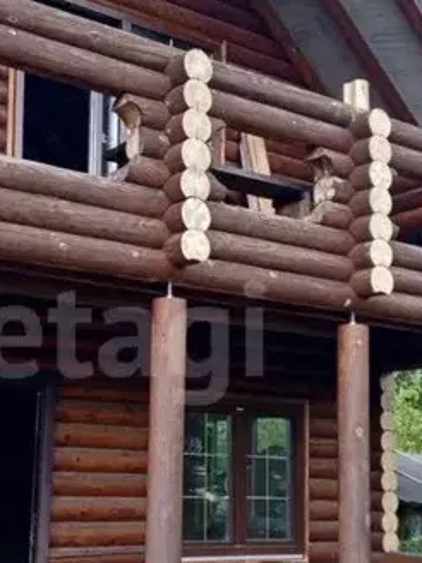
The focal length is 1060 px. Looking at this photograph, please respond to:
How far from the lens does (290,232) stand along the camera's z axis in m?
6.90

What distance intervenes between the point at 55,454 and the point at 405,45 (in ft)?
14.5

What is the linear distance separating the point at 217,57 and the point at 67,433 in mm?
3569

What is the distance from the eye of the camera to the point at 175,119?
637 centimetres

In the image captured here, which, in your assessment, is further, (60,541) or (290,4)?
(290,4)

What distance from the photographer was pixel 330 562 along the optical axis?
9526mm

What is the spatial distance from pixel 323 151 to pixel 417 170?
814 mm

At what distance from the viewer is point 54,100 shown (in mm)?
11526

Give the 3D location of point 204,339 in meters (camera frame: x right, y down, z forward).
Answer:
(-0.05, 0.47, 8.71)

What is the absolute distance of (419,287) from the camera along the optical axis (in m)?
7.57

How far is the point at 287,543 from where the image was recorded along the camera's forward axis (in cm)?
936

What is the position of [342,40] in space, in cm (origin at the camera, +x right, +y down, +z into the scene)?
(112, -208, 942)

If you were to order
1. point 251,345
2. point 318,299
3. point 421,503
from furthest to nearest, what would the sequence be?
point 421,503
point 251,345
point 318,299

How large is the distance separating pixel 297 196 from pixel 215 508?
2724 millimetres

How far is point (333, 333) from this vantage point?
8.36 metres

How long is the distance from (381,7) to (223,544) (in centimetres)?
463

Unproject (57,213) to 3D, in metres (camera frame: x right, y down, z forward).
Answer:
(-0.85, -0.37, 5.81)

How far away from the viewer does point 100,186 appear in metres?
6.05

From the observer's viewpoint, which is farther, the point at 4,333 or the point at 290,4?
the point at 290,4

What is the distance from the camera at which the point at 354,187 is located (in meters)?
7.33

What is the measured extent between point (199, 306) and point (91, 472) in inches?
70.4

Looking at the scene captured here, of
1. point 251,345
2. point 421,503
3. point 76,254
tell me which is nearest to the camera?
point 76,254
